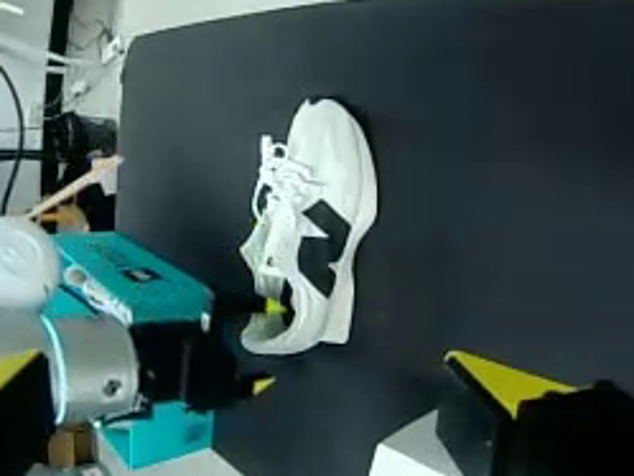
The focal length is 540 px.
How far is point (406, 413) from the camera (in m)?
0.534
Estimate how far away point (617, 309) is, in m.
0.362
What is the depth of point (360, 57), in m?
0.591
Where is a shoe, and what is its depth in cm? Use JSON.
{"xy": [314, 204], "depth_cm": 55.8}
